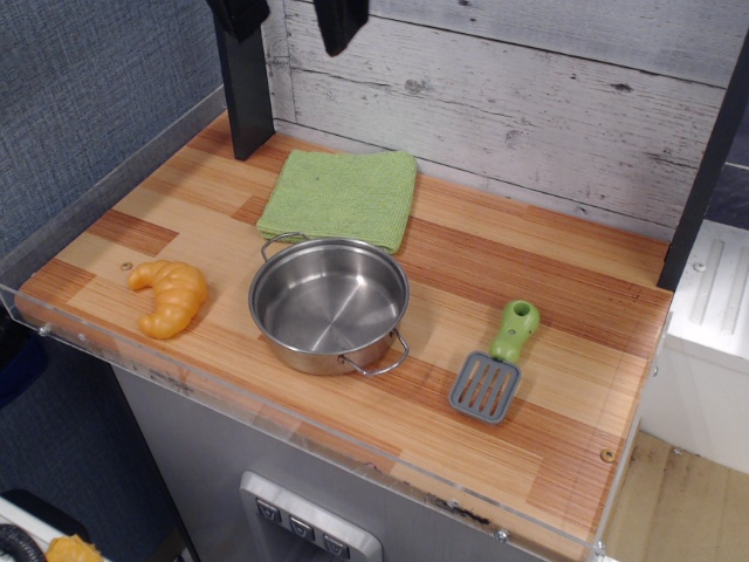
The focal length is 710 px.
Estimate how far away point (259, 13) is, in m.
0.355
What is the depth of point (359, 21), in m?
0.328
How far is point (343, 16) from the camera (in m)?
0.305
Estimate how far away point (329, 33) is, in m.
0.313
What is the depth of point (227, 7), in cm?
33.6
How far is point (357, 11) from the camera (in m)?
0.324
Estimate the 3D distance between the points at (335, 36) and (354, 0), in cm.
2.1
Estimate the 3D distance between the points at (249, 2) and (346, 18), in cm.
5.9
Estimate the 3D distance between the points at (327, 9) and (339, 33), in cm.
1.2
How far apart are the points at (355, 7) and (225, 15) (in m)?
0.065
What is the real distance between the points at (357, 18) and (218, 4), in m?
0.067
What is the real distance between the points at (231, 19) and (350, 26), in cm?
6.1
